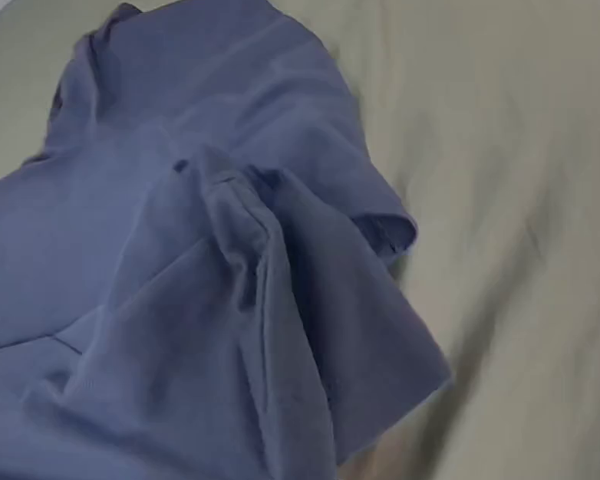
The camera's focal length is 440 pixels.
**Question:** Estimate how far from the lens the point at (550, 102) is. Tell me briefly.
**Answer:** 198 millimetres, roughly.

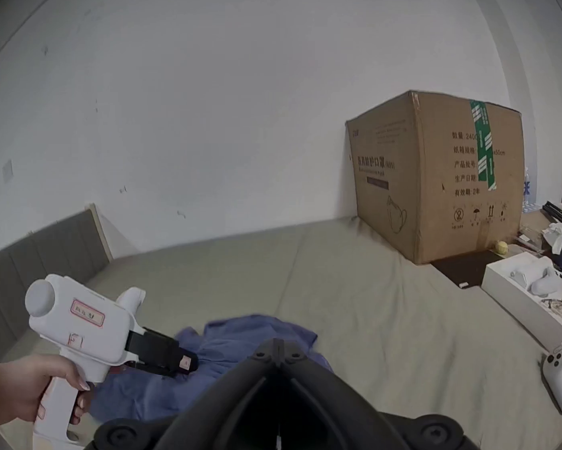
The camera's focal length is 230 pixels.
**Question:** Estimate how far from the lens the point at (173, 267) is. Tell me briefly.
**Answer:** 863 millimetres, roughly.

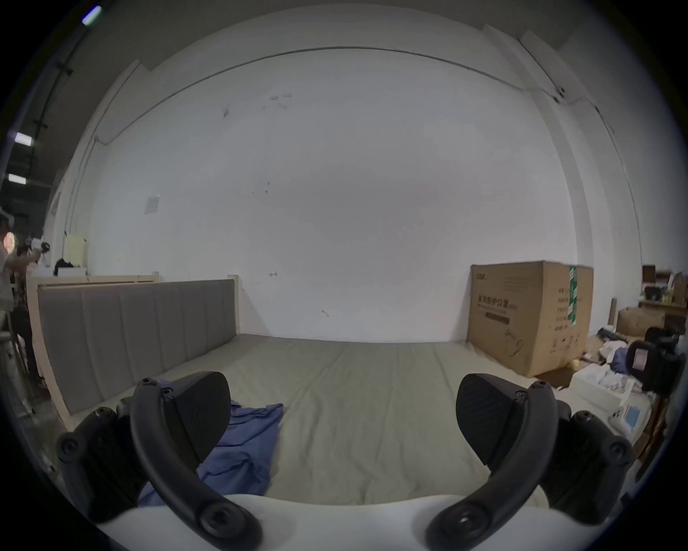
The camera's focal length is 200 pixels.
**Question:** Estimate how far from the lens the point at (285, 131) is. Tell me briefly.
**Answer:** 1192 millimetres, roughly.

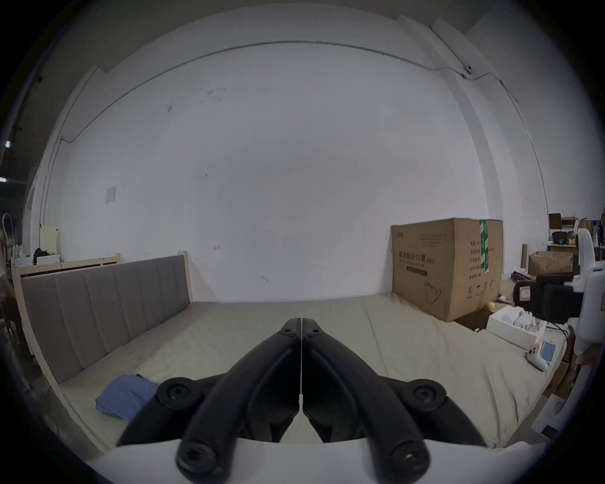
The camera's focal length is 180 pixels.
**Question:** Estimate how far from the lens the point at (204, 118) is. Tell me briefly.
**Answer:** 1129 millimetres, roughly.

